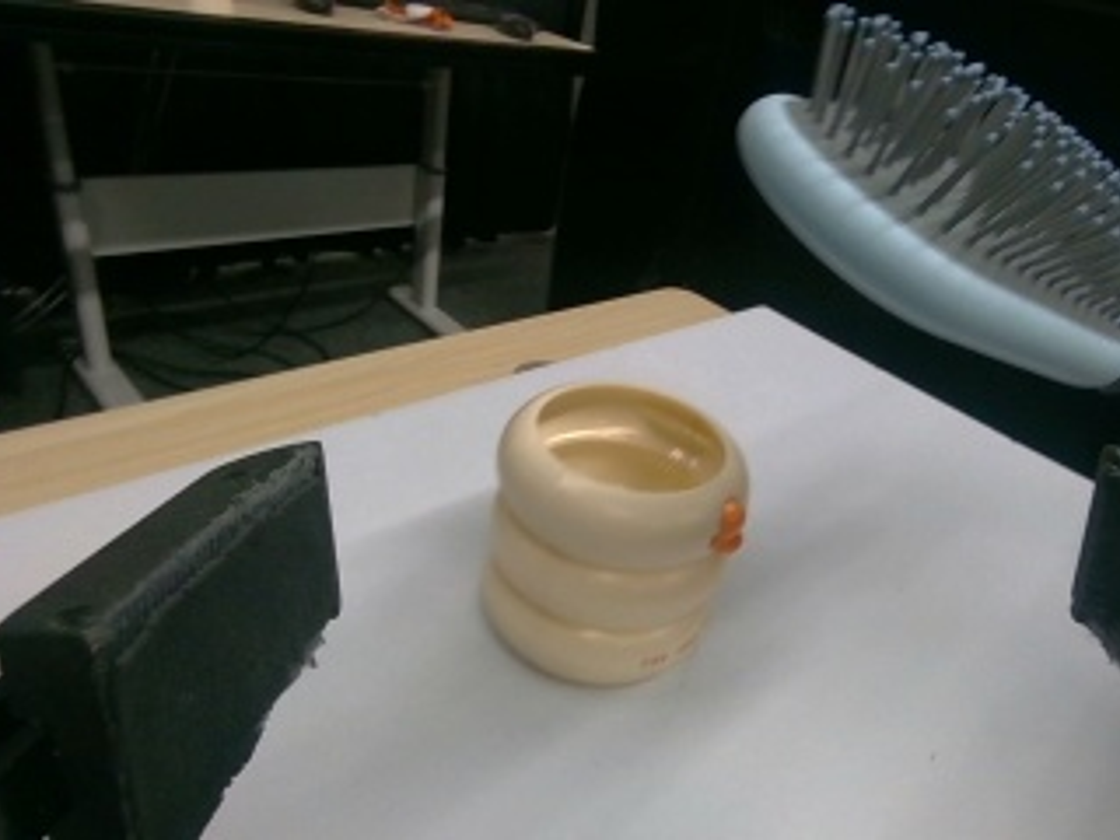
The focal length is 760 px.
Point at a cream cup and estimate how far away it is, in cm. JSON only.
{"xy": [621, 530], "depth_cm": 27.2}
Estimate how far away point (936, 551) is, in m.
0.453
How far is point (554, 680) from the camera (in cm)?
32.1
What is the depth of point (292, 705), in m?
0.286
